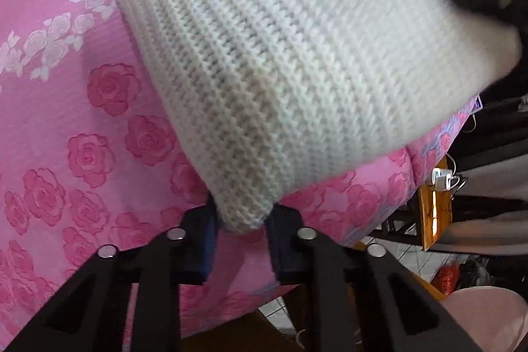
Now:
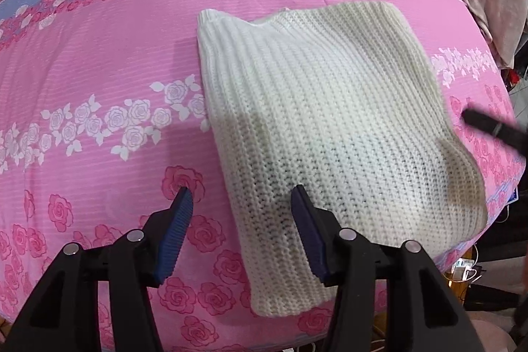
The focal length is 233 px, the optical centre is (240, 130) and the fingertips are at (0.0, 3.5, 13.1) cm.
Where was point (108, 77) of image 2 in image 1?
[26, 9]
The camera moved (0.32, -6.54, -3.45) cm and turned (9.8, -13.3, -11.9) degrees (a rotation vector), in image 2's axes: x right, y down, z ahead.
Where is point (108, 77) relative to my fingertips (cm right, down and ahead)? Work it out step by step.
Match in image 1: (26, 9)
Lens distortion: too large to triangulate
Depth by eye ~ 21.8 cm
Right of the camera ~ -14.3 cm
Down from the camera ~ -5.7 cm
From the fingertips = (right, down, depth) - fingertips = (-14.3, -5.7, 21.8) - (0.0, 3.5, 13.1) = (-14.3, -9.2, 8.7) cm
Between the fingers? no
